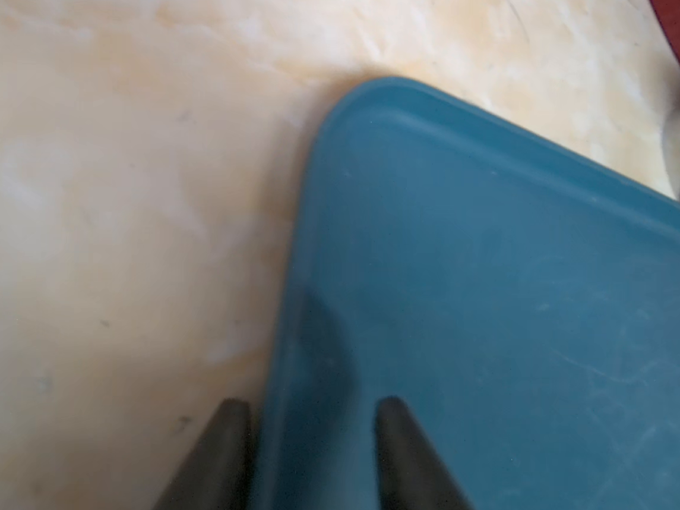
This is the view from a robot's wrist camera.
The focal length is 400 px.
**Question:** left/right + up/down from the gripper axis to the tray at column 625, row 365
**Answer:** 11.6 centimetres to the right; 3.0 centimetres down

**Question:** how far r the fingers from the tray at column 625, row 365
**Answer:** around 12.8 centimetres

